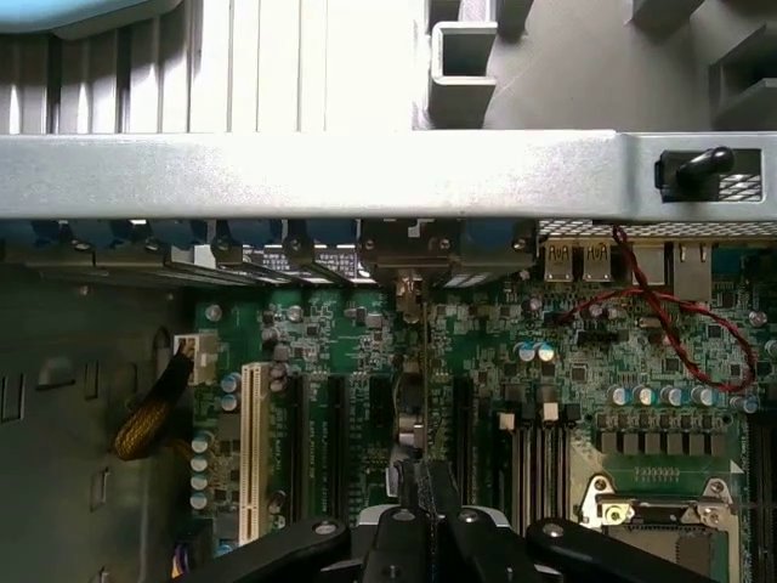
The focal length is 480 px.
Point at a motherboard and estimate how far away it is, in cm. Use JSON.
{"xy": [578, 419], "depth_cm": 21.7}
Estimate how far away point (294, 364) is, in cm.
24.1
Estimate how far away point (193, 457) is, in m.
0.235
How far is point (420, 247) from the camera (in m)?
0.130
